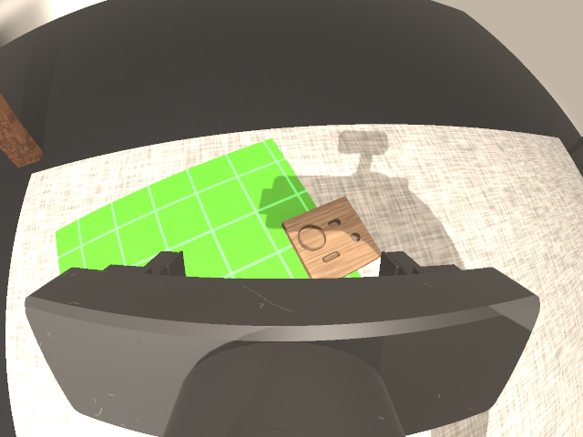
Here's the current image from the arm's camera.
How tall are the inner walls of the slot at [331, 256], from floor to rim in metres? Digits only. 0.008
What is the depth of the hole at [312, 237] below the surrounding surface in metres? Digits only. 0.009
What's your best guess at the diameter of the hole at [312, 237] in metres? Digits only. 0.033
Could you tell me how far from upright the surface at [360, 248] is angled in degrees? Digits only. 90
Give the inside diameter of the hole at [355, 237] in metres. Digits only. 0.012
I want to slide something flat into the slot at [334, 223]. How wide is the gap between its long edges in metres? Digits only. 0.009
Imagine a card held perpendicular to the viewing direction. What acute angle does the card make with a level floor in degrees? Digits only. 27
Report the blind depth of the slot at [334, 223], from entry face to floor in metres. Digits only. 0.010
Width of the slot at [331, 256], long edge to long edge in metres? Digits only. 0.008
